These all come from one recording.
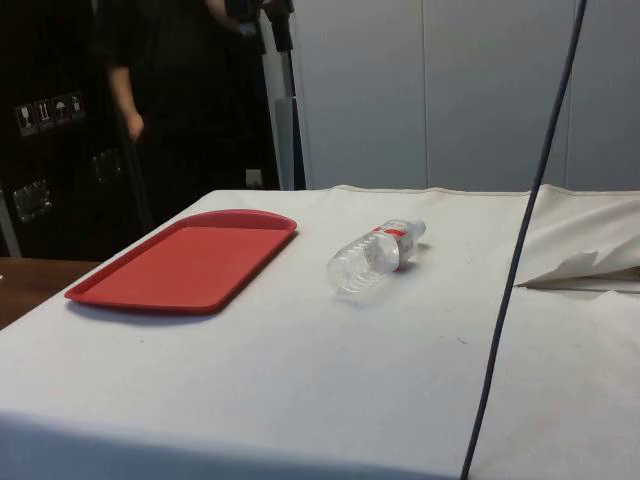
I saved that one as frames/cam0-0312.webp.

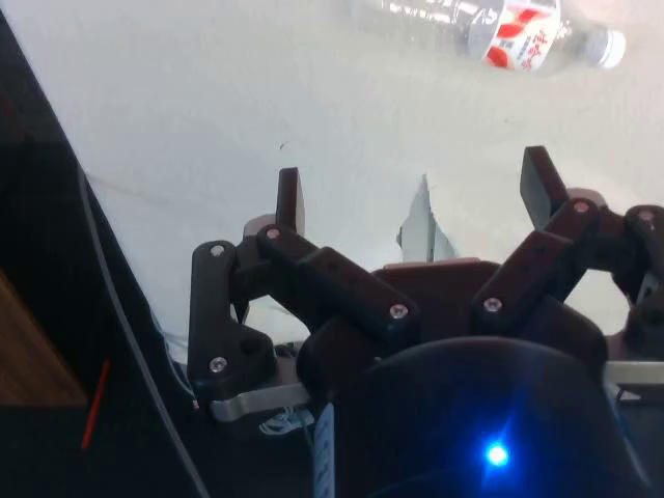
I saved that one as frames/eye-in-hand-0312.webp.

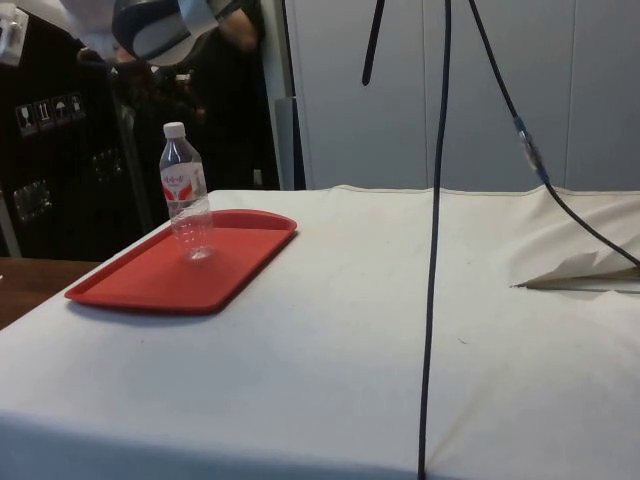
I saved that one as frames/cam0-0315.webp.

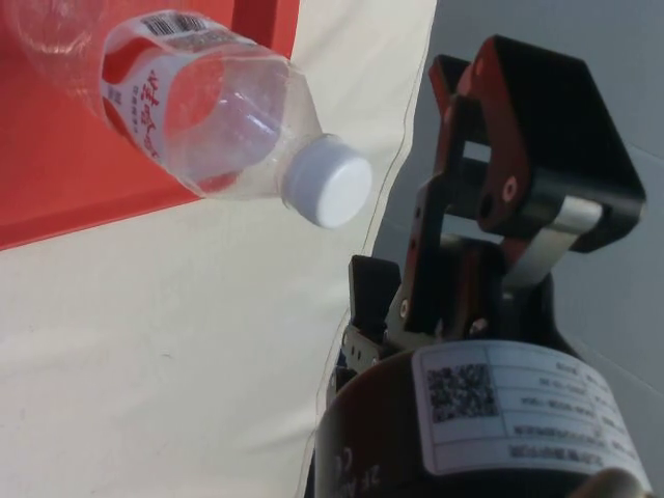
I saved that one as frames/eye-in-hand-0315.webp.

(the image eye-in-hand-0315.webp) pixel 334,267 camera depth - 72.6 cm
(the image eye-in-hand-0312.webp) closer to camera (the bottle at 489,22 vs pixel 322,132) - The bottle at 489,22
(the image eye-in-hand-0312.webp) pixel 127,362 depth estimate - 120.4 cm
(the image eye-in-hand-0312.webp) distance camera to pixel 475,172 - 68.1 cm
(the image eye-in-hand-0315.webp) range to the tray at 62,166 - 41.1 cm
